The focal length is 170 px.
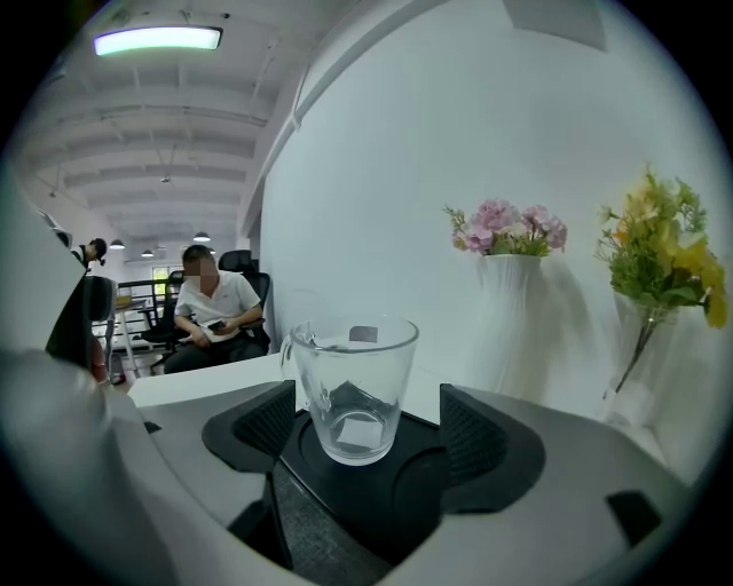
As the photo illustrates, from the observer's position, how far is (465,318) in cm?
27.9

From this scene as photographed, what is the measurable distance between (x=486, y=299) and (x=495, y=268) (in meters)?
0.045

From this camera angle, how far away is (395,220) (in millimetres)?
385

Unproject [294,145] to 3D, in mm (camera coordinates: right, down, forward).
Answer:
(-490, -1015, 908)

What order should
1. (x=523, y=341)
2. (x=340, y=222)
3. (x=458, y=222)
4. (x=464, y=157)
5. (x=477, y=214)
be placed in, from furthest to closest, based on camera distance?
(x=340, y=222), (x=464, y=157), (x=458, y=222), (x=477, y=214), (x=523, y=341)

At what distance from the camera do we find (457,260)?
0.286m

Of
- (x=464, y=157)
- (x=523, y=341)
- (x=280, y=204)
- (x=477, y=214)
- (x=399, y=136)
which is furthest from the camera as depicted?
(x=280, y=204)

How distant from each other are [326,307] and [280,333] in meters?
0.739

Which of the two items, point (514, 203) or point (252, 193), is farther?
point (252, 193)

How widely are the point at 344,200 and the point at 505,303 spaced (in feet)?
1.763

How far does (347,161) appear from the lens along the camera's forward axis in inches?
19.90

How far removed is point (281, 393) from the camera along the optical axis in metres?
0.070

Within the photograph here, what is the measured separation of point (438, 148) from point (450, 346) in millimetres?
408

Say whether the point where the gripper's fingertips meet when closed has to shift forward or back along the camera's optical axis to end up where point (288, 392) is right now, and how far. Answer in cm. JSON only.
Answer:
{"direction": "back", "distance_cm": 3.1}

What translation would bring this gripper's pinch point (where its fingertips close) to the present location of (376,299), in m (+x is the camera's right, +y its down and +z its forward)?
(0.031, -0.041, 0.342)

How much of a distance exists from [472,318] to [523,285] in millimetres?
128

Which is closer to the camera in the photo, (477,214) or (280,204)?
(477,214)

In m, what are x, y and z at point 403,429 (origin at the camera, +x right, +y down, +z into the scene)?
(0.032, 0.117, 0.125)

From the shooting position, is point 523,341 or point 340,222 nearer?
point 523,341

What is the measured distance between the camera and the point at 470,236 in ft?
0.608

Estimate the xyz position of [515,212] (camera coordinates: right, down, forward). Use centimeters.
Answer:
(16.7, -9.3, 14.7)

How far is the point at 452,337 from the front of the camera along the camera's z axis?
0.974 ft

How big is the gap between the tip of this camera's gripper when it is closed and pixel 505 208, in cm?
23.0

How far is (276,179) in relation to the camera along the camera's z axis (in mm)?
1203

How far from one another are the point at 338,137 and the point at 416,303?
2.316 ft

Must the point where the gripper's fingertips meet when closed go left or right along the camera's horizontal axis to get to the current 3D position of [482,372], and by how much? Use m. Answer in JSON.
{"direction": "right", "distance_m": 0.166}

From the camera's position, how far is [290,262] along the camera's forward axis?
91.3cm
